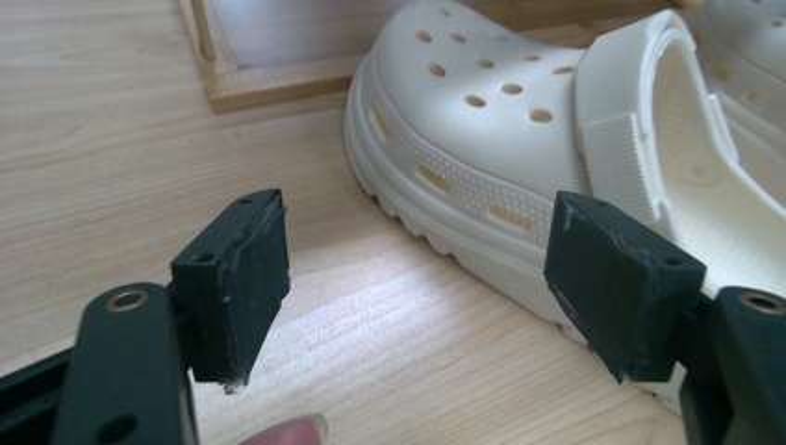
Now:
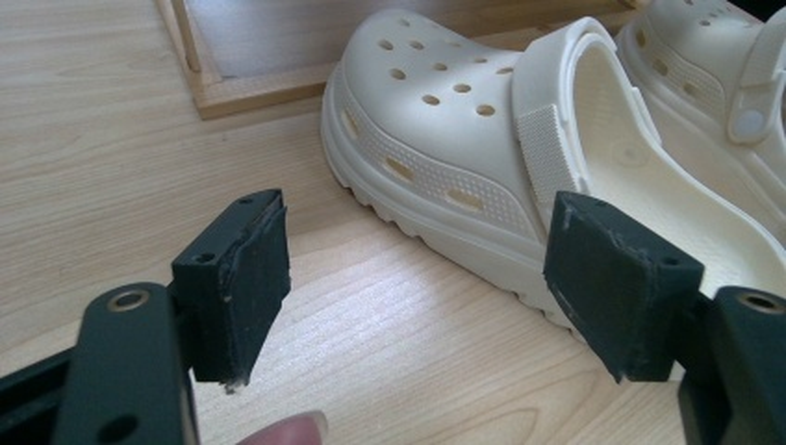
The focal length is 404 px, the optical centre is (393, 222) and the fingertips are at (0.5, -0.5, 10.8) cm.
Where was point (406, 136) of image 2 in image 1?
[445, 141]
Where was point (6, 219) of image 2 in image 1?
out of view
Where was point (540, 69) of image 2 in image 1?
[613, 70]
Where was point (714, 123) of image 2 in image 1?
[782, 135]
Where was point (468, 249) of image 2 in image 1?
[505, 271]
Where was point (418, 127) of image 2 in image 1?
[459, 131]
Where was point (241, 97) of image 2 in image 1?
[258, 89]
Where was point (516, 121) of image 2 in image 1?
[580, 131]
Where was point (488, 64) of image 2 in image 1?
[542, 62]
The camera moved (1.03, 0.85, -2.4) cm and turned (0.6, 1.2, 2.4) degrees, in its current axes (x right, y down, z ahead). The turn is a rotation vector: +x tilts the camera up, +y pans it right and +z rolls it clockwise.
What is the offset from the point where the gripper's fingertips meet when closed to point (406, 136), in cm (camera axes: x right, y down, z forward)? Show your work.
Match in image 1: (445, 141)
Lens distortion: small
Without the rotation = (445, 141) rotated by (-0.6, -1.2, -2.4) degrees = (433, 144)
Shift in x = 433 - 406 = 27 px
Pixels from centre = 433 - 393 = 40 px
Depth = (focal length * move right - pixels from centre * move ahead) / shift = (404 * 1.03 - 40 * (-2.4)) / 27 = (416.12 - (-96)) / 27 = 512.12 / 27 = 19.0 cm
Right of the camera = (x - centre x) * depth / focal length = (406 - 393) * 19.0 / 404 = 0.6 cm
Down from the camera = (y - centre y) * depth / focal length = (136 - 222) * 19.0 / 404 = -4.0 cm
Offset = (right, down, depth) - fingertips = (0.6, -4.0, 19.0) - (0.5, -0.5, 10.8) = (0.1, -3.5, 8.2) cm
Between the fingers? no
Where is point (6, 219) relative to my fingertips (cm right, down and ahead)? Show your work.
Match in image 1: out of view, so can't triangulate
Depth by eye: about 19.1 cm
Right of the camera: about -18.5 cm
Down from the camera: about -0.2 cm
Offset = (right, down, depth) - fingertips = (-18.5, -0.2, 19.1) - (0.5, -0.5, 10.8) = (-19.0, 0.3, 8.3) cm
Between the fingers? no
